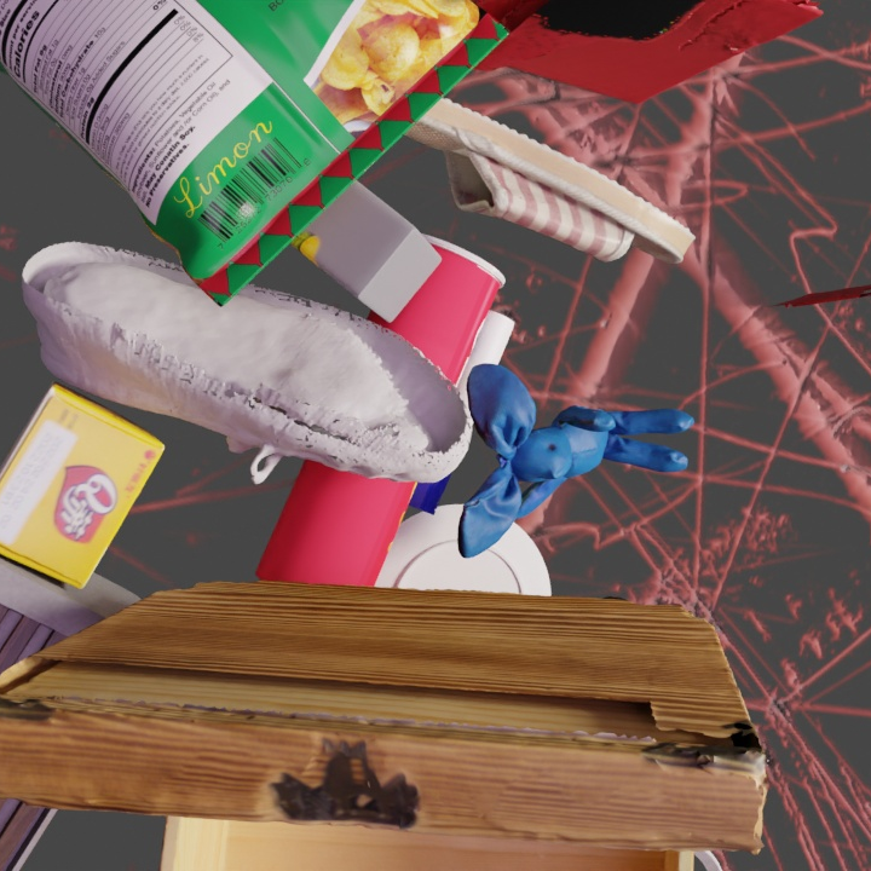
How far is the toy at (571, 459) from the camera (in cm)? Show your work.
Opposite edges: (473, 420), (692, 420)
Real size ≈ 14.0 cm
Size in the image = 692 - 473 = 219 px
Focal length ≈ 1110 px
Depth = focal length * real size / size in the image = 1110 * 14.0 / 219 = 71.0 cm
